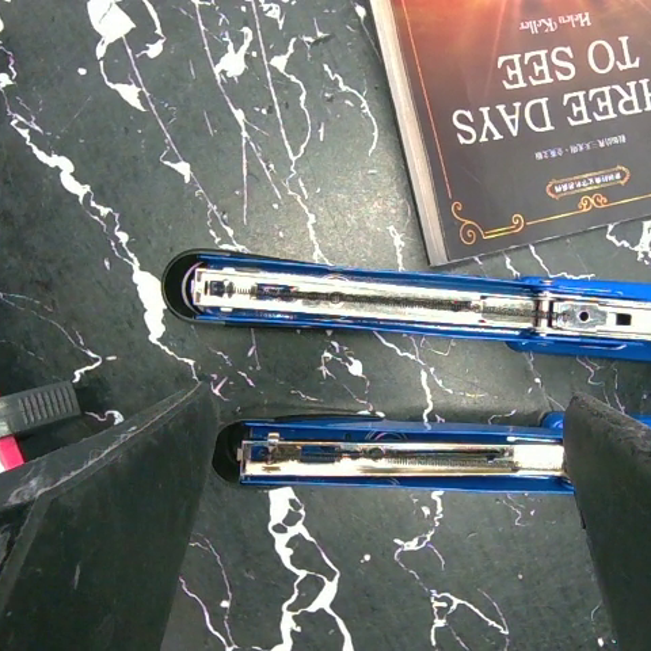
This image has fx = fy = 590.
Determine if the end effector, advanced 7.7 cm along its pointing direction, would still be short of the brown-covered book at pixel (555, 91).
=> Yes
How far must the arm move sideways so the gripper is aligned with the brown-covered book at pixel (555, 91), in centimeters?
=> 6.8 cm right
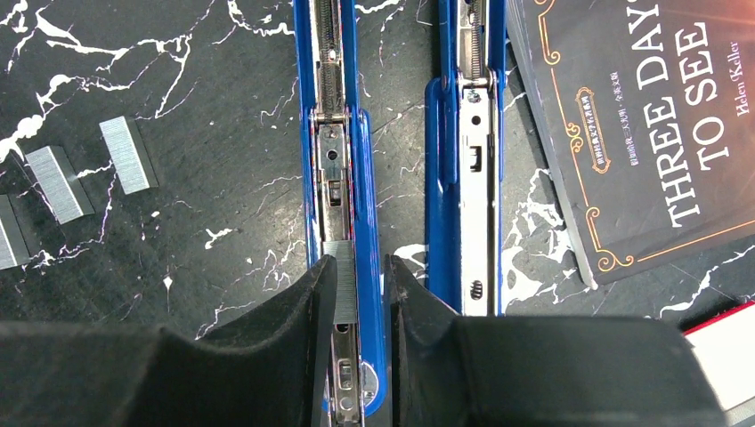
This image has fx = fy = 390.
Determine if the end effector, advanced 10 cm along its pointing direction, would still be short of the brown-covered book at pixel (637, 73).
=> No
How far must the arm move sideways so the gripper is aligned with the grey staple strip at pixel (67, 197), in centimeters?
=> 13.7 cm left
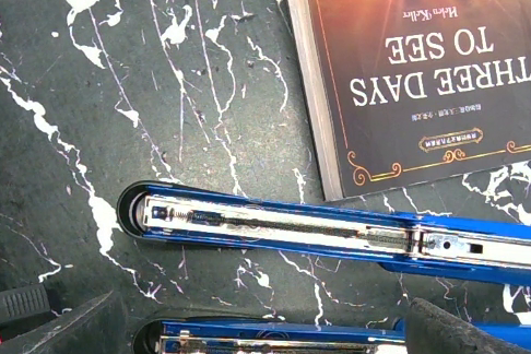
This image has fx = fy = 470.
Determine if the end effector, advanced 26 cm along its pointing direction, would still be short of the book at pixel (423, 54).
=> No
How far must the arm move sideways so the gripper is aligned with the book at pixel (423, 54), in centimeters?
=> 8.3 cm right
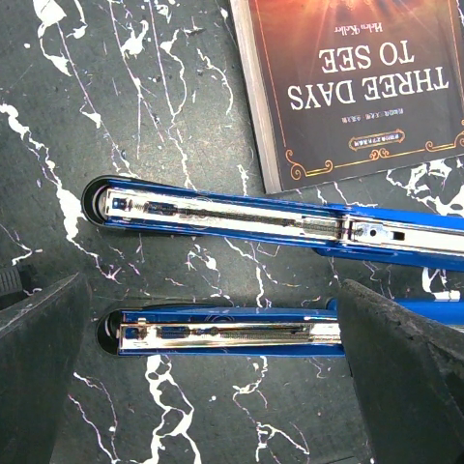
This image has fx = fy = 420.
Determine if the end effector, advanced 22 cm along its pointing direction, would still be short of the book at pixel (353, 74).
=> No
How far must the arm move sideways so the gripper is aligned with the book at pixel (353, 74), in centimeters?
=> 8.3 cm right
